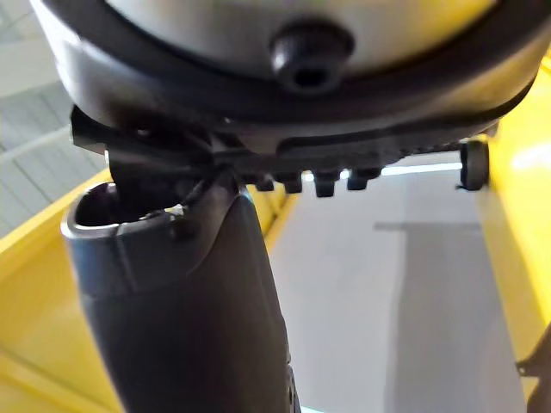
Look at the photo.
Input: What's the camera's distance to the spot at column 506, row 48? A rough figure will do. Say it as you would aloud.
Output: five centimetres
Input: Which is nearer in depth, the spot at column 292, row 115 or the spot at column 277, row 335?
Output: the spot at column 292, row 115
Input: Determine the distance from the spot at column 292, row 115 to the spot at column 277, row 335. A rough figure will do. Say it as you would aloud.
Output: six centimetres
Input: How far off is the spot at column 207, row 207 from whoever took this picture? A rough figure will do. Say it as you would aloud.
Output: six centimetres
